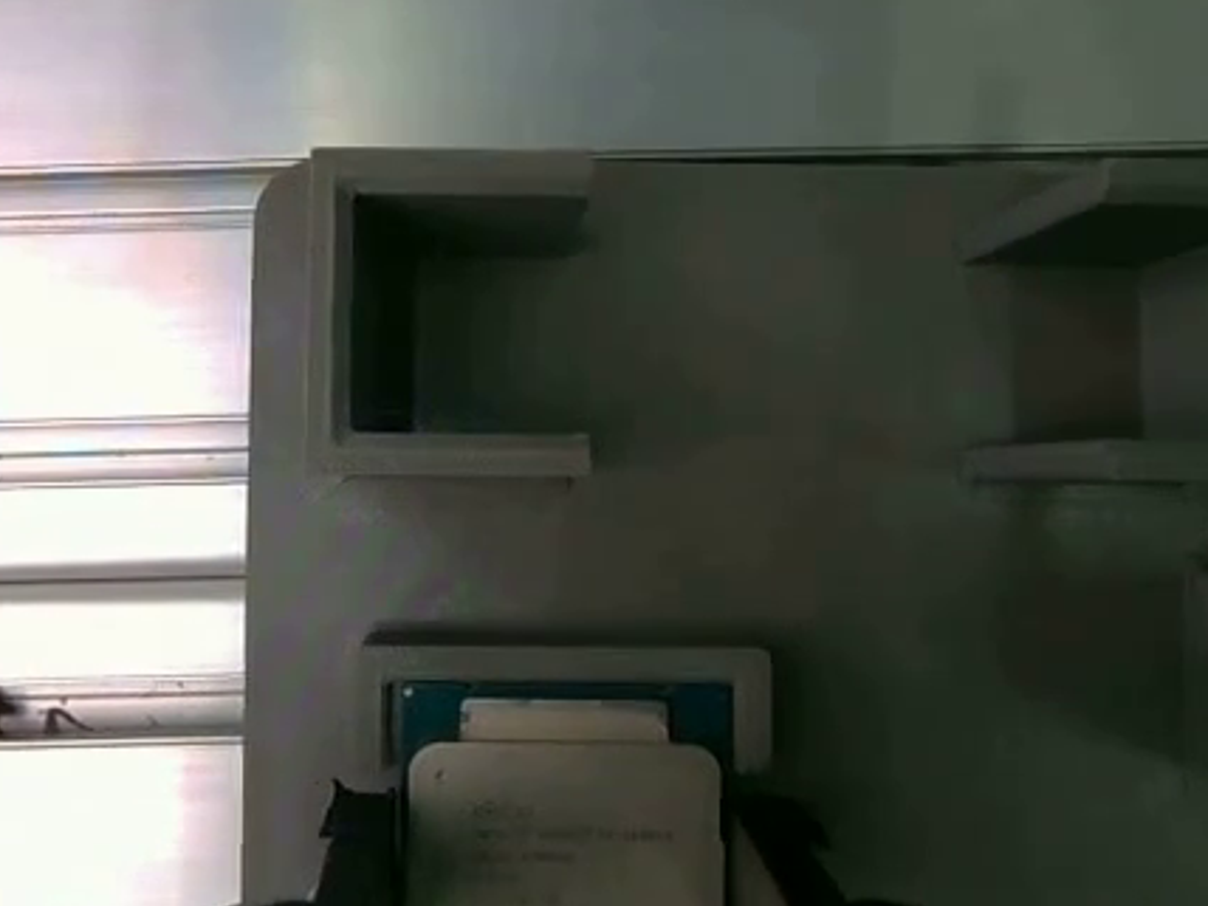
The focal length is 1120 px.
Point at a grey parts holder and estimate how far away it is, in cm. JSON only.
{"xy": [1186, 300], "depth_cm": 15.7}
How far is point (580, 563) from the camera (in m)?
0.167
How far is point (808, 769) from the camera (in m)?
0.166
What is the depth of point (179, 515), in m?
0.173
